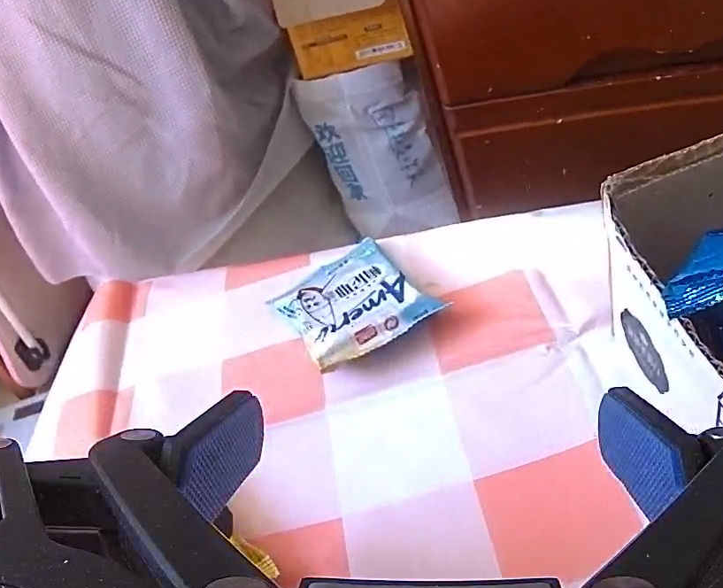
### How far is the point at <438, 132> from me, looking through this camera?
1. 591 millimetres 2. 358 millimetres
1.

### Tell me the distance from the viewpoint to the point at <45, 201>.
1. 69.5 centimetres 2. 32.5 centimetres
1.

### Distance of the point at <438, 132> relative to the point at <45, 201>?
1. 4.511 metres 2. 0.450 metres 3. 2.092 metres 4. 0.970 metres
2.

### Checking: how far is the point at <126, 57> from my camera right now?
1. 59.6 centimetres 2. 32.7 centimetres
1.

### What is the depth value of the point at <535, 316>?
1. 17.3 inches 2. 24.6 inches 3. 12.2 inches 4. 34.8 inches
3.

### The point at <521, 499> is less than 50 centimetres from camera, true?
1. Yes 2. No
1.

